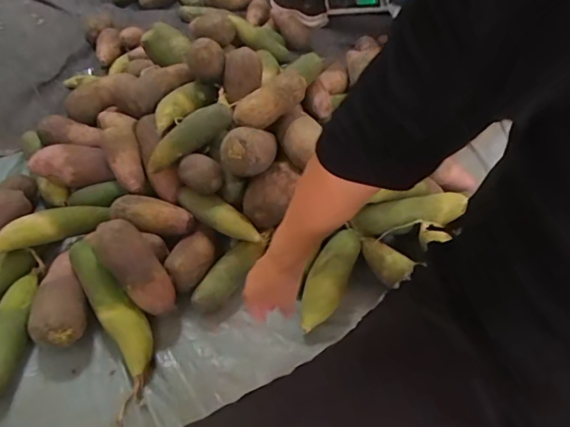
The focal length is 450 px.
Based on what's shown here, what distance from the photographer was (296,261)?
0.517 meters

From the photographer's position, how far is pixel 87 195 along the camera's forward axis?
32.58 inches

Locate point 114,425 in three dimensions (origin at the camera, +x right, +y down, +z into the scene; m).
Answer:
(-0.229, 0.285, 0.598)

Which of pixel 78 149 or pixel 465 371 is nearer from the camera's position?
pixel 465 371

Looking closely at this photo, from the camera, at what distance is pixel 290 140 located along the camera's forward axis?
2.486 feet

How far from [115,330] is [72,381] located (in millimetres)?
91

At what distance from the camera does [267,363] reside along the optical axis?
0.668 metres

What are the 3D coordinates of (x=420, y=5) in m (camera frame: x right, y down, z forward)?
(0.082, -0.127, 0.274)

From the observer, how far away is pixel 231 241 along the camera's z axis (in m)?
0.784

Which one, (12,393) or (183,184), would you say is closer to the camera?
(12,393)

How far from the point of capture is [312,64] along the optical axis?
2.909 ft

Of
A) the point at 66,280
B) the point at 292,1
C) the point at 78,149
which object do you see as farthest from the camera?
the point at 292,1

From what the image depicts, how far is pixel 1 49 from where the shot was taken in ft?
4.177

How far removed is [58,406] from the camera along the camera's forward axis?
0.603m

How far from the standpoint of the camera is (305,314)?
688mm

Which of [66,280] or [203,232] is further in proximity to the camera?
[203,232]

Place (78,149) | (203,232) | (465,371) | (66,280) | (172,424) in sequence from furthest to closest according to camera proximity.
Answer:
(78,149) > (203,232) > (66,280) > (172,424) > (465,371)

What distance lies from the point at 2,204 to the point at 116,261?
263mm

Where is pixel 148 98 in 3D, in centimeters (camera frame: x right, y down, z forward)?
(-25.9, -21.8, 84.7)

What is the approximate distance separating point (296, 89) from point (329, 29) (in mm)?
802

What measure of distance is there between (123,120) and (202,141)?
0.642ft

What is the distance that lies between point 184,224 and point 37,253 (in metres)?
0.254

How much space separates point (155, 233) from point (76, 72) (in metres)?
0.718
